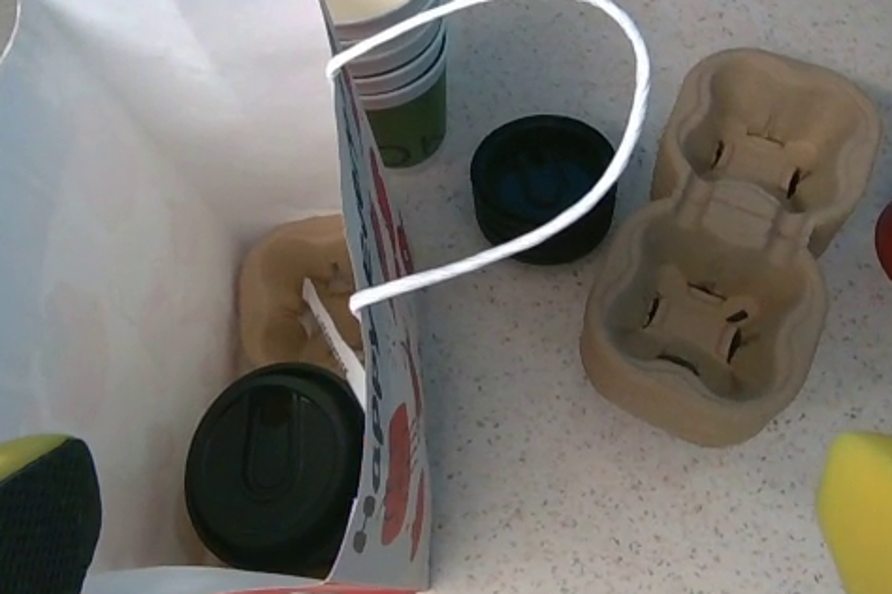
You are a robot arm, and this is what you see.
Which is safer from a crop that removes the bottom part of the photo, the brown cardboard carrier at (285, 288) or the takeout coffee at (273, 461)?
The brown cardboard carrier.

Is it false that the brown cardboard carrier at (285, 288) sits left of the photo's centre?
No.

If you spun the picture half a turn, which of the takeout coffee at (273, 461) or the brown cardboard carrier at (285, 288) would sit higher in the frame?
The takeout coffee.

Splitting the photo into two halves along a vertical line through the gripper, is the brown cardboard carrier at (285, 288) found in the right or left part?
Left.

